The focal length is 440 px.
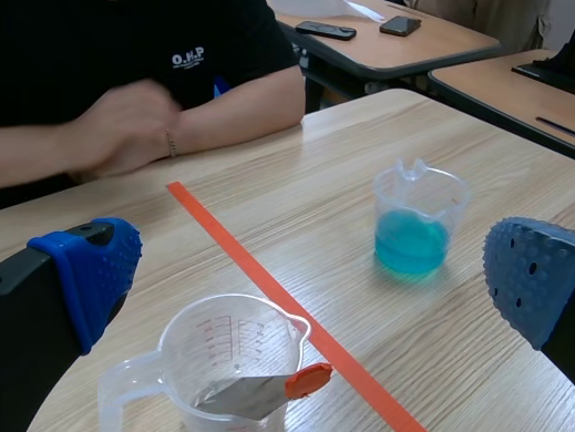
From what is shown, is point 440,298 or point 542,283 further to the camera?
point 440,298

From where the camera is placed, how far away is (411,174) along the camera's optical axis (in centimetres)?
48.3

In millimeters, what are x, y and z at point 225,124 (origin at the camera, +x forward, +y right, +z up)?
(641, -92, 135)

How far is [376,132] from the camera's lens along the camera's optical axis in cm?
72.6

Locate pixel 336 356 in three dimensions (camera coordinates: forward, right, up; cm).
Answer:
(38.0, 4.2, -12.2)

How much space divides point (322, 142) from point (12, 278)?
63.6cm

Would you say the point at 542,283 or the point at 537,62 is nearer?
the point at 542,283

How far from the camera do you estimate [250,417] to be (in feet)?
0.809

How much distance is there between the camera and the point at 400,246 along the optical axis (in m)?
0.439

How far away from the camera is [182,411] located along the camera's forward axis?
25.0 centimetres

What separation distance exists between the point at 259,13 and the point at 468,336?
524mm

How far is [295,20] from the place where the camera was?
1215mm

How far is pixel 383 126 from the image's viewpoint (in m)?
0.743

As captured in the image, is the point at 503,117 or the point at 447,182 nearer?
the point at 447,182

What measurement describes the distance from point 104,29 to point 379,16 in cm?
94.4

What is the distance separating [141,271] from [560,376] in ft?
1.318

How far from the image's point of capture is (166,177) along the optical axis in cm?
59.0

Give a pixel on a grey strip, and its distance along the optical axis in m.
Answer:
(247, 396), 0.247 m
